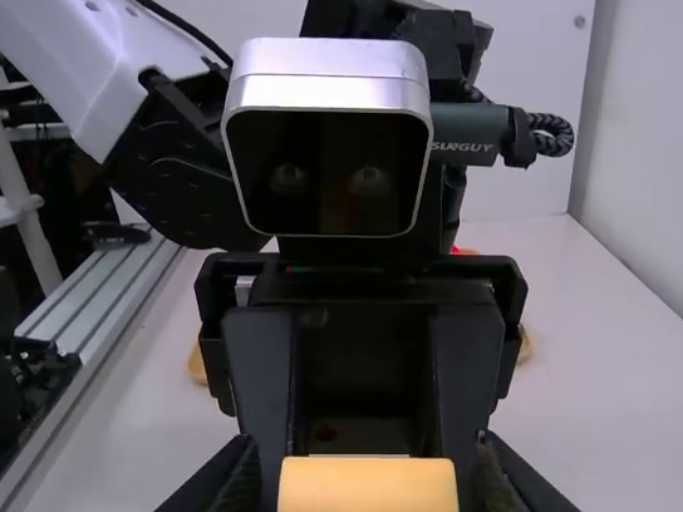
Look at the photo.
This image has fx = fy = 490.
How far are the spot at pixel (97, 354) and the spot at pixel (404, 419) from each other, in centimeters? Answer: 48.6 cm.
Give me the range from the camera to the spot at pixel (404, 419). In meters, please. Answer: 0.153 m.
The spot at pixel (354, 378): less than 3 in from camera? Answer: No.
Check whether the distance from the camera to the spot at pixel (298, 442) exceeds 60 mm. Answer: Yes.
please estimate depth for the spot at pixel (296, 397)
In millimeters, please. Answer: 116 mm.
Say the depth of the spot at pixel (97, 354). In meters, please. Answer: 0.541 m.
